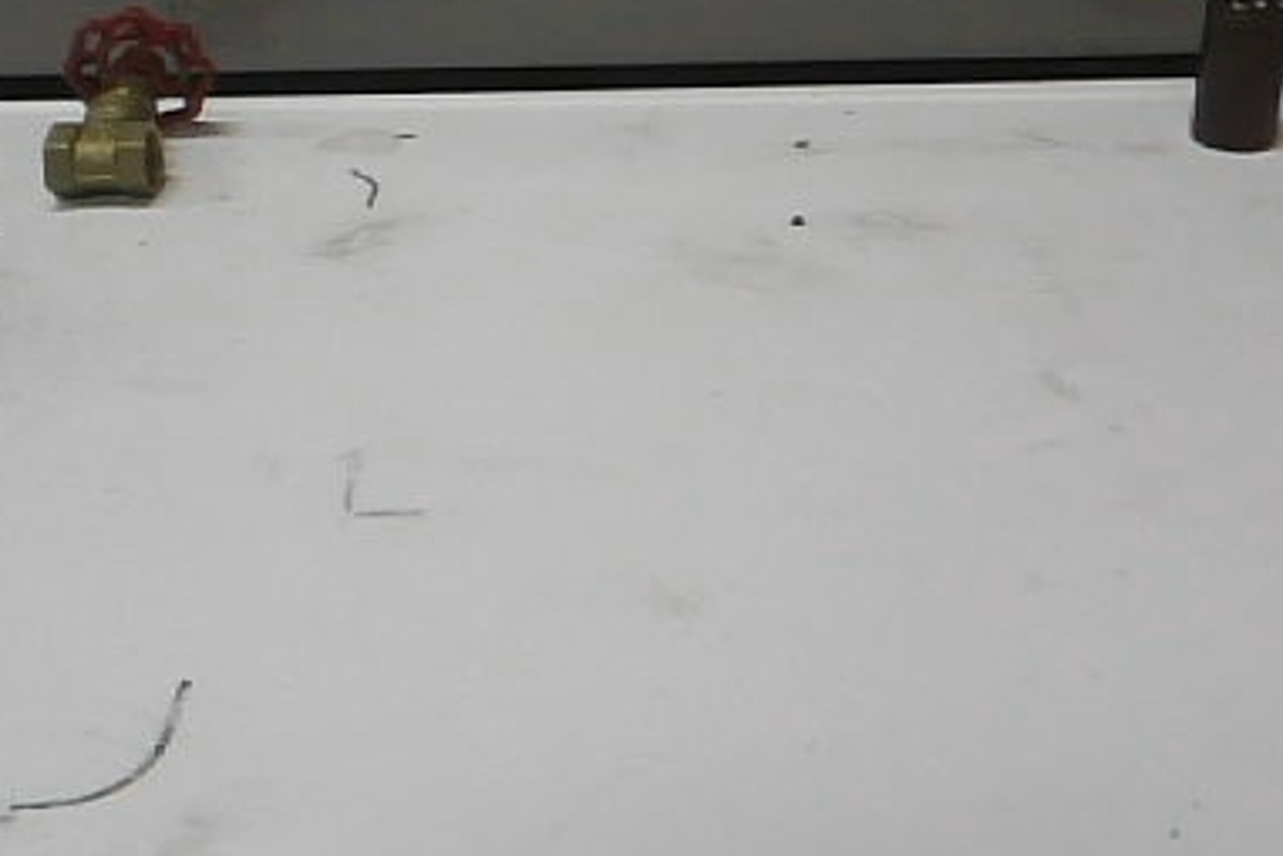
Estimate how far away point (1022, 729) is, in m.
0.334
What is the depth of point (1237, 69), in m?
0.577
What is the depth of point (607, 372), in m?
0.466
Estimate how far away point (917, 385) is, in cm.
45.5
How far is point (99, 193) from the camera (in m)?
0.561
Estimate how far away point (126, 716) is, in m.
0.341
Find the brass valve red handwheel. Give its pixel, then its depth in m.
(143, 72), 0.600 m
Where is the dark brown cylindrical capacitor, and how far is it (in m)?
(1244, 42), 0.575 m
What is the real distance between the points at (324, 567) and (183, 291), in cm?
15.5
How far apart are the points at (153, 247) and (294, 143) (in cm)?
9.1
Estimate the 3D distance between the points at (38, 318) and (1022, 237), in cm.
30.7
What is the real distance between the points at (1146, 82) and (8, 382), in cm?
43.0
